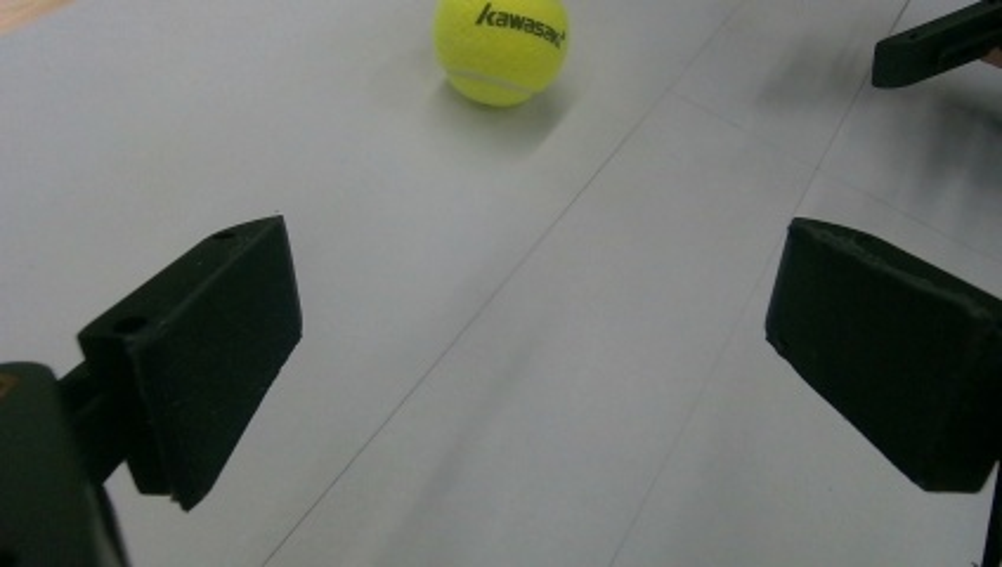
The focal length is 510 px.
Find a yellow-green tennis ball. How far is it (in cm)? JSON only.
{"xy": [499, 36], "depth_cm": 22.7}
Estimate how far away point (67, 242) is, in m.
0.21
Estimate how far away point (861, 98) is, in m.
0.31
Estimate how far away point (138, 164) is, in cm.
23.9
